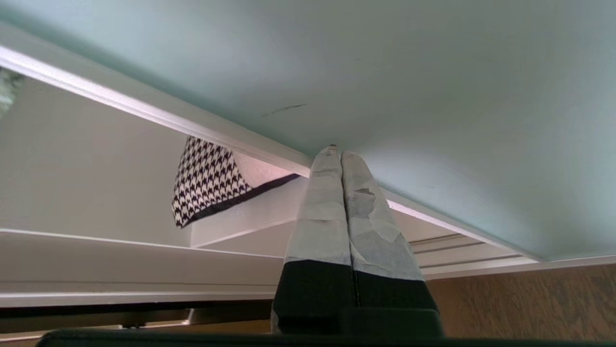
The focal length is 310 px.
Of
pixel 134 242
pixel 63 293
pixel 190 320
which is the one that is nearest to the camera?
pixel 63 293

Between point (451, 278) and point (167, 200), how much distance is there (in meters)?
0.79

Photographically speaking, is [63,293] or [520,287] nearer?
[63,293]

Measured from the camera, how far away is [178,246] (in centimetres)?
76.4

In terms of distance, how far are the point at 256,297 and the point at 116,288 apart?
43.0 centimetres

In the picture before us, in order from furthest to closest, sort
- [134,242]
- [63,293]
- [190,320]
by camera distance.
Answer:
1. [190,320]
2. [134,242]
3. [63,293]

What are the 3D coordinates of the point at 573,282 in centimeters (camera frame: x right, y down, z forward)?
(60.1, 24.6, 70.3)

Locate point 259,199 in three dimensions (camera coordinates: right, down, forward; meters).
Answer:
(-0.103, 0.051, 0.640)

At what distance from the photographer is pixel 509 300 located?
764 millimetres

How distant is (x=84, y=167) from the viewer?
2.110ft

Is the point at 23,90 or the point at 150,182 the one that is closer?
the point at 23,90

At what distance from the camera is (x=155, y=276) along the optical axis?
2.374 ft

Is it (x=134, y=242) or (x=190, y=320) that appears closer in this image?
(x=134, y=242)

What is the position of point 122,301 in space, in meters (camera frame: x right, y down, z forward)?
(-0.423, 0.288, 0.698)

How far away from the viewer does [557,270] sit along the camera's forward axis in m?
0.73

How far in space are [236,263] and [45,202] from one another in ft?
1.59

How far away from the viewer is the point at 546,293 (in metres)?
0.72

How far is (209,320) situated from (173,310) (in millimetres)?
114

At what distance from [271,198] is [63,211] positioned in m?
0.41

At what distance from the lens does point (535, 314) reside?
72.7cm

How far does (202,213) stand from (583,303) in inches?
33.70

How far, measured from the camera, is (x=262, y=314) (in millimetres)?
1113

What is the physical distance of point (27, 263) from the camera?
0.56 m
